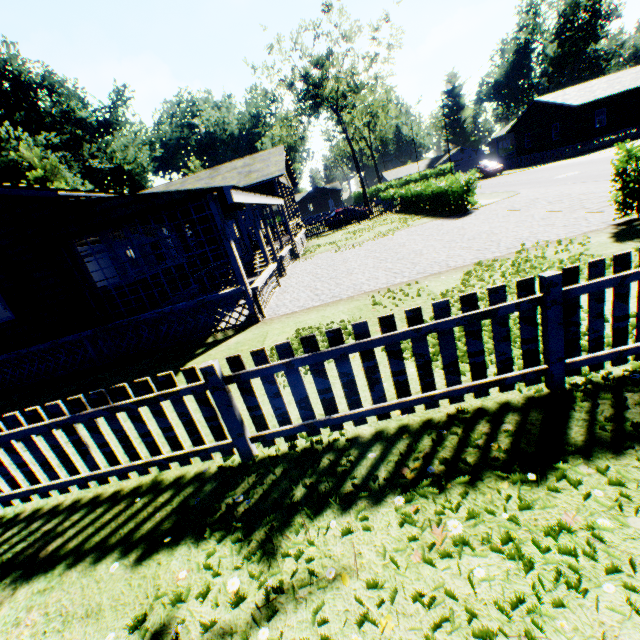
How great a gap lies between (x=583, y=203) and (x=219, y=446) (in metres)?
13.9

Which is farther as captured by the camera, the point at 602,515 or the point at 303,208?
the point at 303,208

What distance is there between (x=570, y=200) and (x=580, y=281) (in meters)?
9.05

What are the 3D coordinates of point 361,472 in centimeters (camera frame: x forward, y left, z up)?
(314, -41, -150)

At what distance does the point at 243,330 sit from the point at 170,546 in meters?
6.02

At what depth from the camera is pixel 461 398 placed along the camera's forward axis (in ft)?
11.6

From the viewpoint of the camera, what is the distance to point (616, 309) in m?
3.19

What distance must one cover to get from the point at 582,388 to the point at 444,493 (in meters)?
1.88

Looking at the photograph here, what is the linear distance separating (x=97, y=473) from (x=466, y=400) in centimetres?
448

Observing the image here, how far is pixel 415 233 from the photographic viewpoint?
1558 cm

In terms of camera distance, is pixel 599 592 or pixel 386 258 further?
pixel 386 258

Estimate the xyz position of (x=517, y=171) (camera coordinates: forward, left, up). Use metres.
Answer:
(33.38, -20.60, 15.49)

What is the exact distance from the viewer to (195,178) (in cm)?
2055

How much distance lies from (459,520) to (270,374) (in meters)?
2.09

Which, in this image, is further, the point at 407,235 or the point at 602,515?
the point at 407,235

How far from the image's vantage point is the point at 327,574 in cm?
230

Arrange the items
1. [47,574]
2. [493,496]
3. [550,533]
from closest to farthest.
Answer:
[550,533] < [493,496] < [47,574]

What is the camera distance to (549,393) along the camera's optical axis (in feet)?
11.2

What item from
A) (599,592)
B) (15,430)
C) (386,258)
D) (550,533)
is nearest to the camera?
(599,592)

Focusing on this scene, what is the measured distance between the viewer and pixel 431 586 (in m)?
2.11

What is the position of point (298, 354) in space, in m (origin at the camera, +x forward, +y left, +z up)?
(6.13, 0.41, -0.66)

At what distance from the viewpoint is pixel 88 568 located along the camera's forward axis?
9.84 feet

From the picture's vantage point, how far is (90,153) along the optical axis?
1658 inches
